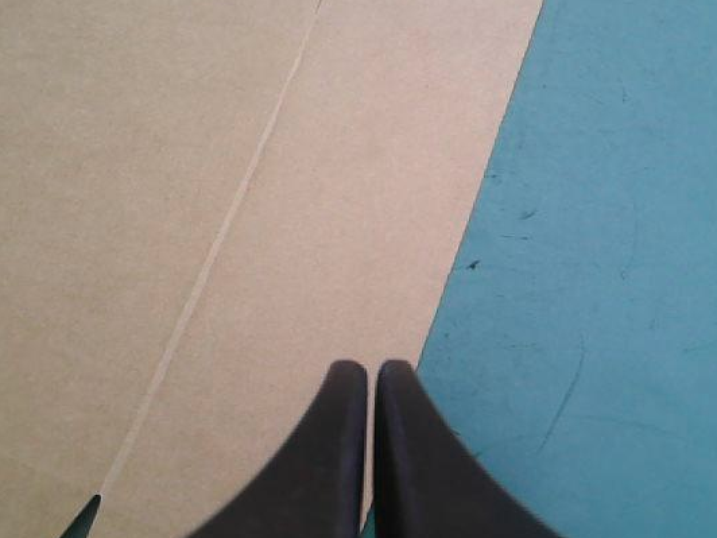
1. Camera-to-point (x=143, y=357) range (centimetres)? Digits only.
27.5
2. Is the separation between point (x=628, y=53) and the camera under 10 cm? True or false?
false
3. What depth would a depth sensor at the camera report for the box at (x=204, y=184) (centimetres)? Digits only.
29.2
